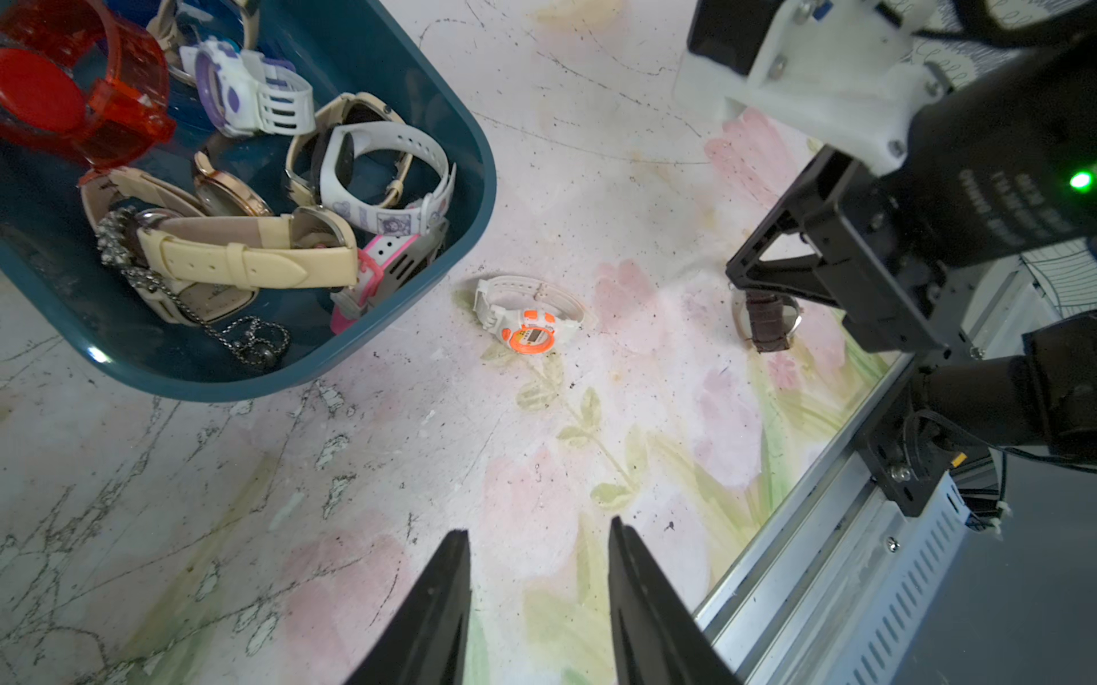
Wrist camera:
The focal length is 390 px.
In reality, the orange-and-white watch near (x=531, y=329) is 59 mm wide.
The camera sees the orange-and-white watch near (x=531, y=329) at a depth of 213 mm.
